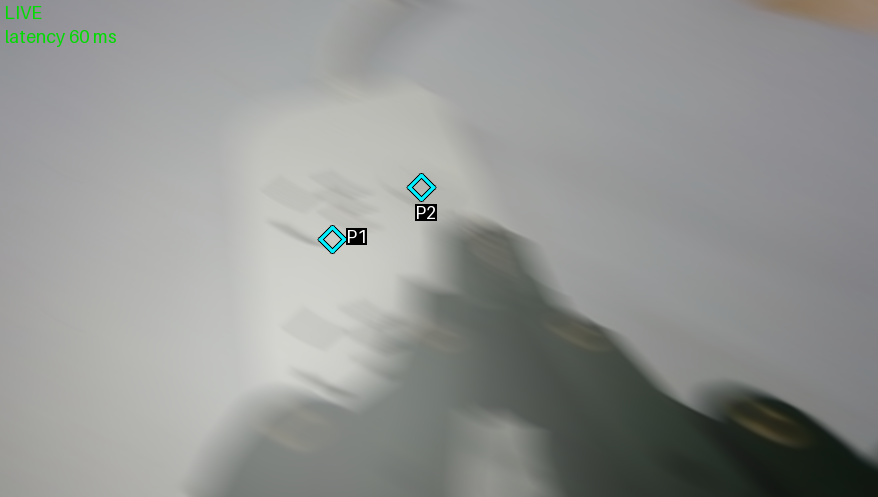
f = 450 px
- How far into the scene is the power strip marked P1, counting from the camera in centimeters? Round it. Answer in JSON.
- {"result_cm": 12}
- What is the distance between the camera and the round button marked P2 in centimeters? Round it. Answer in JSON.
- {"result_cm": 13}
